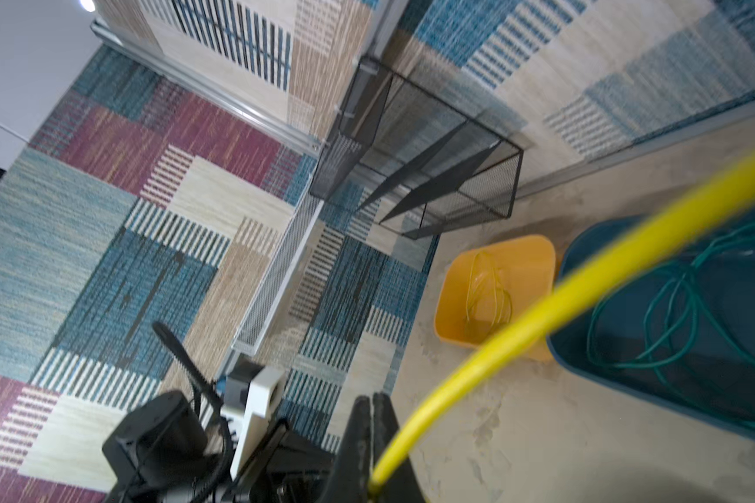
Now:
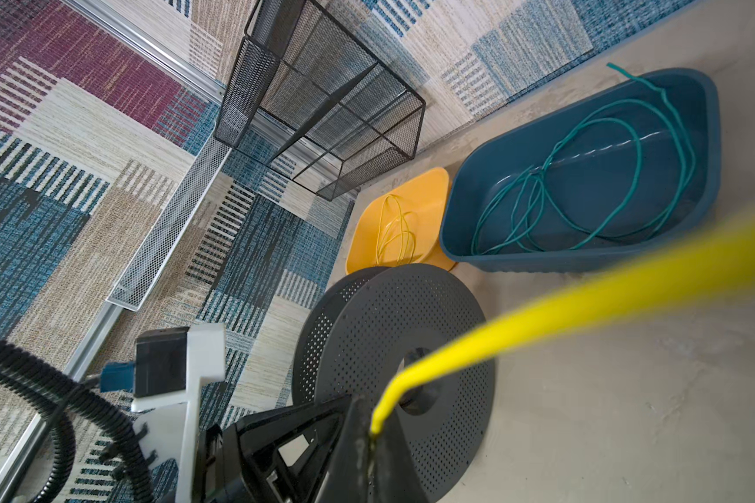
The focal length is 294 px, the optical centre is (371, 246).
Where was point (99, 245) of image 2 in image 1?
[224, 292]
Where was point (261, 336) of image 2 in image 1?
[352, 370]
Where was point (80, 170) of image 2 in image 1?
[210, 231]
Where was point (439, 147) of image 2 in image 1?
[540, 193]
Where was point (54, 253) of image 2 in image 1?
[195, 301]
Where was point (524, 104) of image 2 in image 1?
[661, 154]
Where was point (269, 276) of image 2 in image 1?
[358, 312]
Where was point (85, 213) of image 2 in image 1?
[214, 266]
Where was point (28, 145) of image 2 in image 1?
[176, 215]
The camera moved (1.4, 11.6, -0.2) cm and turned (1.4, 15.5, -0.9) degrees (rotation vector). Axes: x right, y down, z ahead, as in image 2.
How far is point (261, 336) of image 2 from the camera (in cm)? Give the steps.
Match in image 1: (352, 370)
Lens distortion: small, but non-square pixels can throw off triangulation
Depth ≈ 73.9 cm
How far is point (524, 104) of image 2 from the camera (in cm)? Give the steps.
Match in image 1: (661, 154)
Lens distortion: small, but non-square pixels can throw off triangulation
Depth ≈ 46.4 cm
